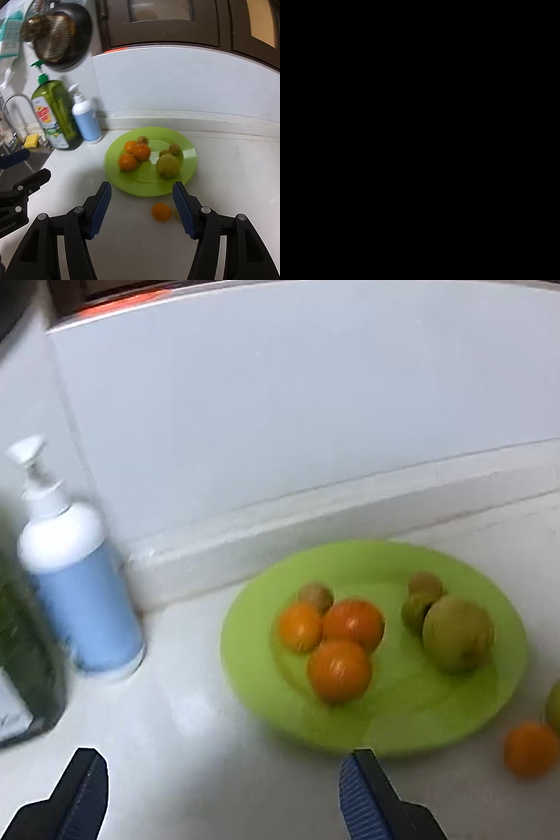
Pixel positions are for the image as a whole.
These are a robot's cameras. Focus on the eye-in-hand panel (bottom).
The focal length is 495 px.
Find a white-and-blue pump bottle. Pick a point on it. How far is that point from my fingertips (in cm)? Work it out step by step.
Where the fingertips would meet: at (221, 761), depth ≈ 13.1 cm
White-and-blue pump bottle: at (82, 579), depth ≈ 30.6 cm
Forward = object depth - fingertip depth = 30.6 - 13.1 = 17.5 cm
Right of the fingertips ≈ -9.0 cm
Down from the fingertips ≈ -6.9 cm
Straight-line distance = √(forward² + right² + down²) = √(17.5² + (-9.0)² + (-6.9)²) = 20.9 cm
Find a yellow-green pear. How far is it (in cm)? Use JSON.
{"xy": [458, 632], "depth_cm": 28.7}
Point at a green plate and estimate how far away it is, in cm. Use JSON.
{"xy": [399, 725], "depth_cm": 28.0}
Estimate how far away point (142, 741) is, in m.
0.32
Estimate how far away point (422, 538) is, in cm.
44.6
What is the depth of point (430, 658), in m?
0.31
